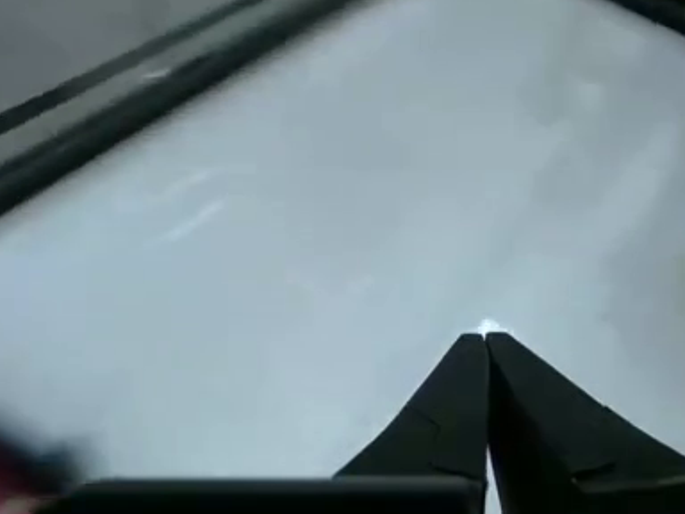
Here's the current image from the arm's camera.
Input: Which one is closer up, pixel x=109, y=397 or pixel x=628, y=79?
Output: pixel x=109, y=397
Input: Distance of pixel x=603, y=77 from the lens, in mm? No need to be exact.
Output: ~523 mm
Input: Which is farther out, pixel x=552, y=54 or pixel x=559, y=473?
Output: pixel x=552, y=54
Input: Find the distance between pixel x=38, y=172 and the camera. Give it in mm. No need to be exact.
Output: ~397 mm
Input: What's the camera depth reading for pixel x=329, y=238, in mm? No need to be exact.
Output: ~390 mm
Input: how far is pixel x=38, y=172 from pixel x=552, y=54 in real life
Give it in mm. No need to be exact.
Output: ~442 mm
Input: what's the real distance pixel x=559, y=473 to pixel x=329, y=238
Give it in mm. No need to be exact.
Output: ~334 mm
